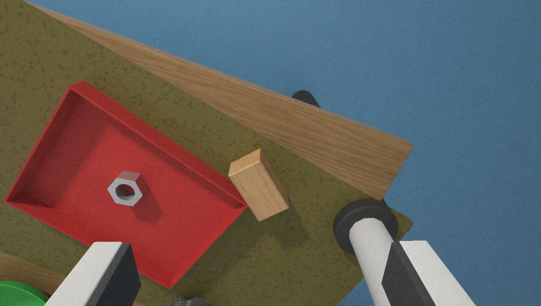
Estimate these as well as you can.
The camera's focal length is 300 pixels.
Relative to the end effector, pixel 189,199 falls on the left.
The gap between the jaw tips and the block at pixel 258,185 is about 0.287 m.
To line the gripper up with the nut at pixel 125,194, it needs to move 0.185 m to the left.
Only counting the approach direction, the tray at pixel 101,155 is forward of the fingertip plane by 0.289 m.
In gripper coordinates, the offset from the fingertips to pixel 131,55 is 0.150 m to the left, 0.010 m up and 0.298 m forward.
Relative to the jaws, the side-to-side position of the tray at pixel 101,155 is 0.210 m to the left.
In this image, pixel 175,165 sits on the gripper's left.
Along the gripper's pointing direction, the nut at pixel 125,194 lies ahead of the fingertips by 0.277 m.
